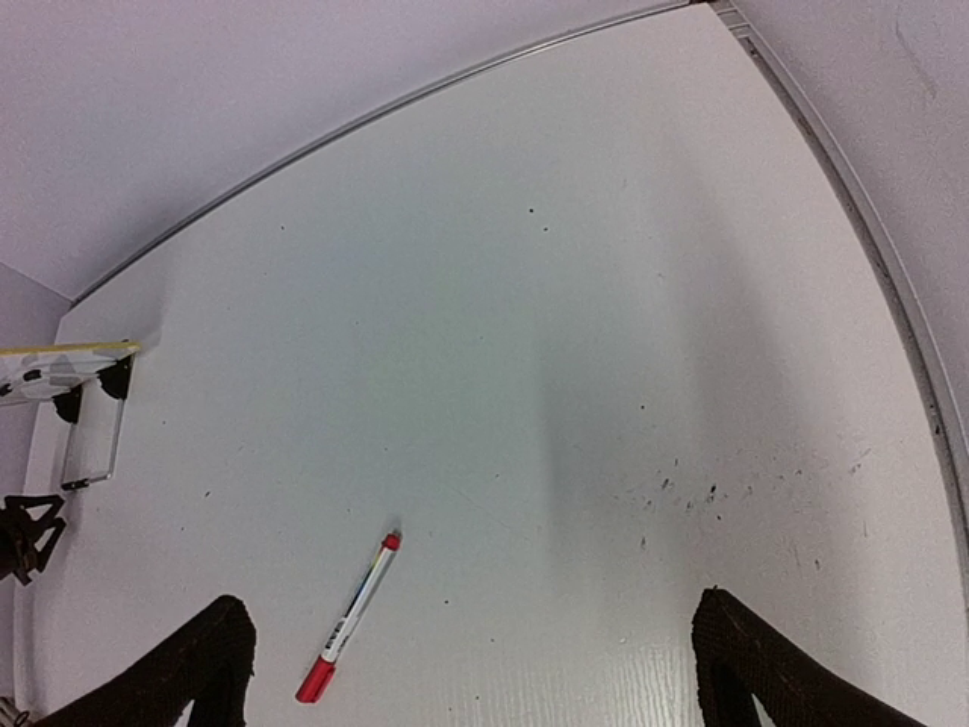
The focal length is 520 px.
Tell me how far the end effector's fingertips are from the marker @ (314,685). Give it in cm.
28.4
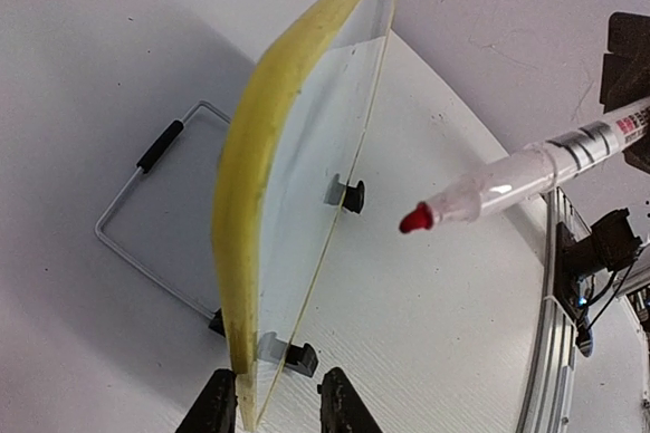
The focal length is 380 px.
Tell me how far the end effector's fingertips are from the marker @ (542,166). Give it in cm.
8.1
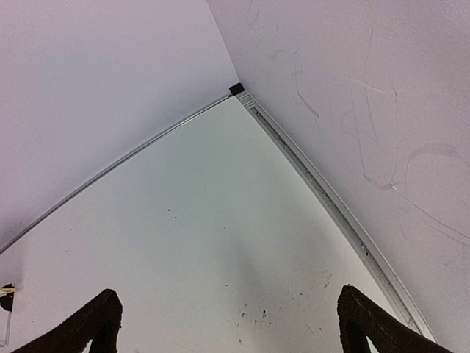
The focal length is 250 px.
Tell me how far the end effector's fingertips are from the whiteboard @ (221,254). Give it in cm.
24.8
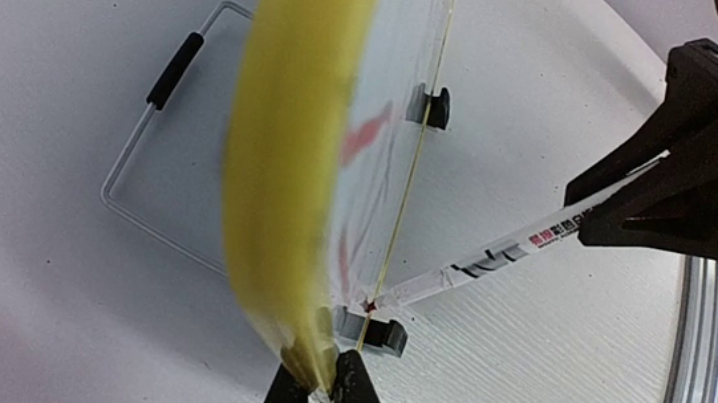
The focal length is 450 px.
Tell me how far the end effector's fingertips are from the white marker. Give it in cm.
9.3
